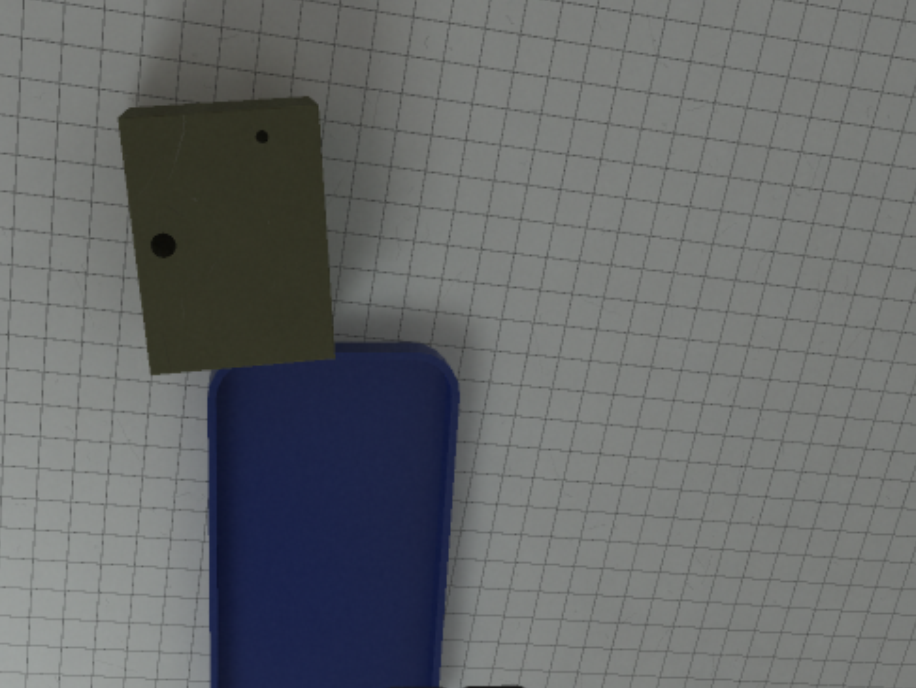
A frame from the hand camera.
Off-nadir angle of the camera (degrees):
21
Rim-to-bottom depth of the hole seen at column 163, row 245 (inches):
0.5
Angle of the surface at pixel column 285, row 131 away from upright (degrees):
90
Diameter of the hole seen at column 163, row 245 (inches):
0.4
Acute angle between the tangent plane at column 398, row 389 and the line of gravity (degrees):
90
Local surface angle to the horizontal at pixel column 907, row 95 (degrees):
0
